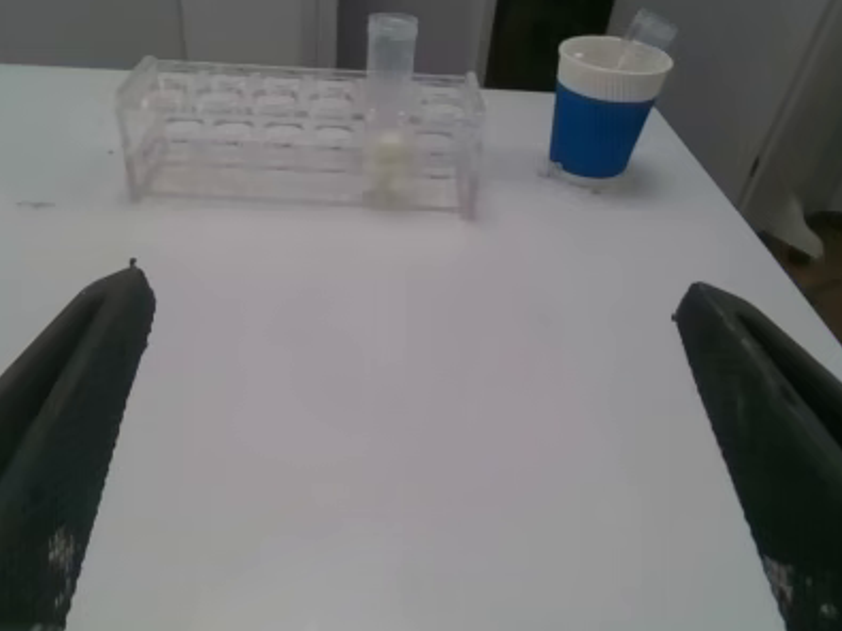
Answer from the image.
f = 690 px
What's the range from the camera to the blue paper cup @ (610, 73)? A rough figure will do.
0.46m
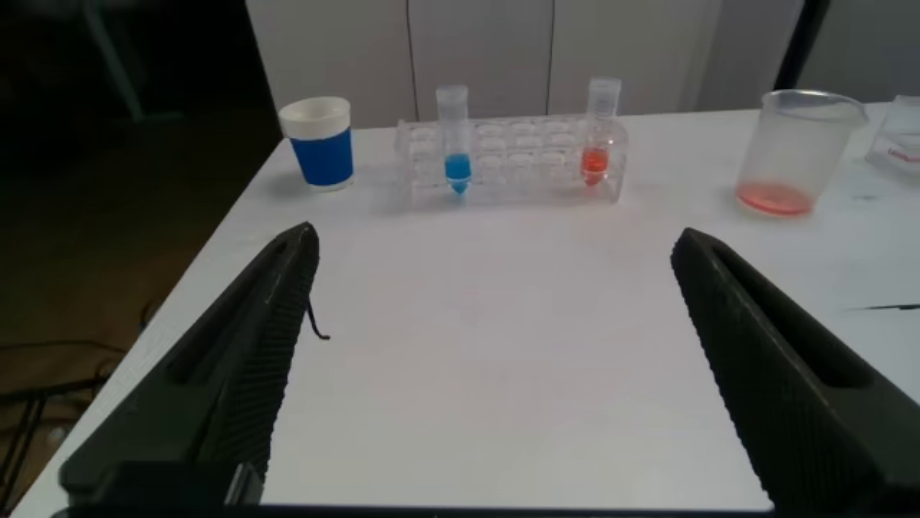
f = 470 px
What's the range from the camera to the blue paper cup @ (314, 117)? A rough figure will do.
0.54m
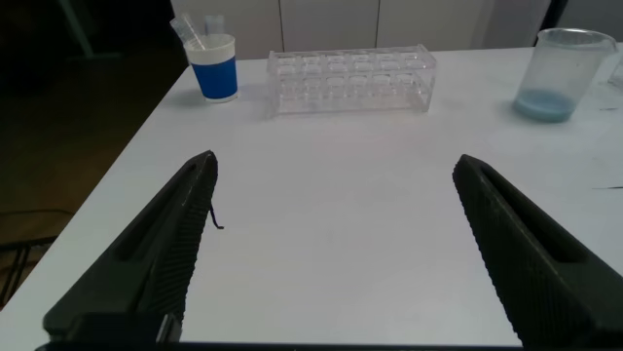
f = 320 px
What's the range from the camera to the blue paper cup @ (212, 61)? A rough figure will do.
0.47m
